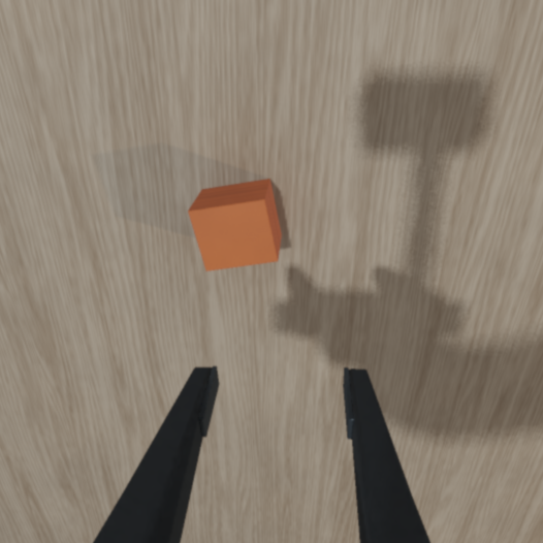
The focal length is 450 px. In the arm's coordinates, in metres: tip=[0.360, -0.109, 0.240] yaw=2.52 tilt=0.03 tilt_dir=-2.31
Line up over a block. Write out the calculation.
Block: pixel (236, 225)
Going straight down, the gripper lands at: (293, 220)
Offset right in the picture ≈ -0.030 m
Offset up in the picture ≈ 0.012 m
Picture right, in the arm's axes = (cos(yaw), sin(yaw)) = (cos(2.52), sin(2.52)) = (-0.813, 0.582)
Picture up, in the arm's axes = (-sin(yaw), cos(yaw)) = (-0.582, -0.813)
Move = offset right × picture right + offset up × picture up = -0.030 × (-0.813, 0.582) + 0.012 × (-0.582, -0.813) = (0.017, -0.027) m
Goal = tip + move = (0.360, -0.109) + (0.017, -0.027) = (0.377, -0.136) m
Distance to move = √(0.017² + (-0.027)²) = 0.032 m
Lined up already (within 0.02 m)? 0.032 ≥ 0.02, so no
